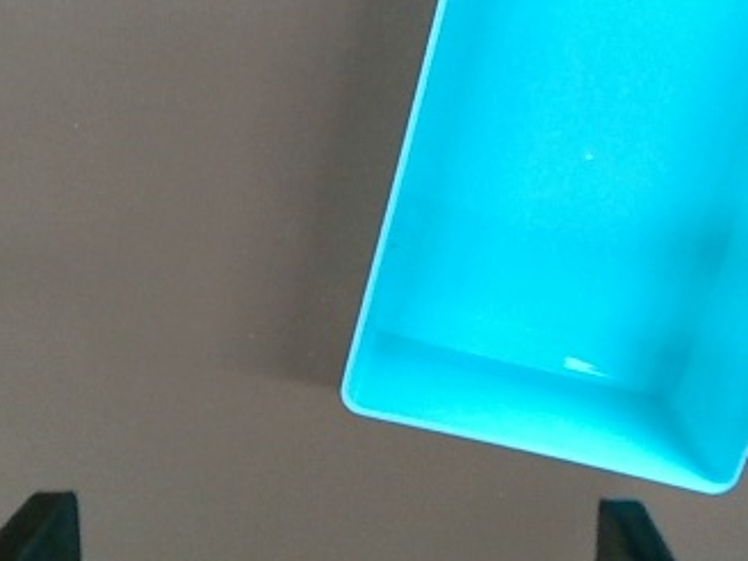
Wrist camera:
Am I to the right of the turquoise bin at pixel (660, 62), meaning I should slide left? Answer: no
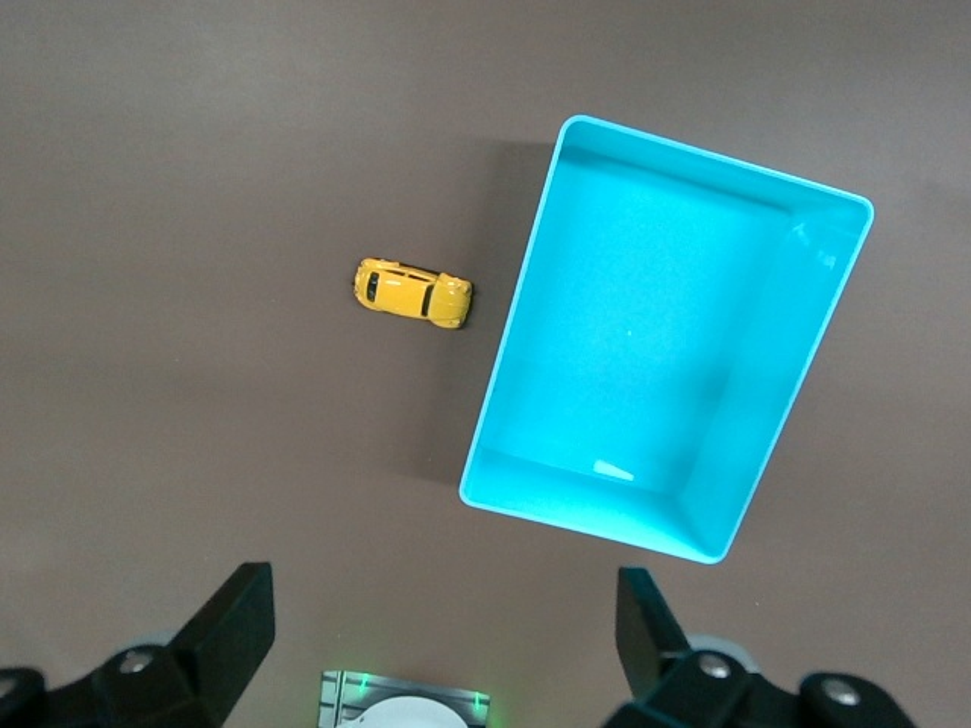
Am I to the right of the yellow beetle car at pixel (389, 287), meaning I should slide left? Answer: yes
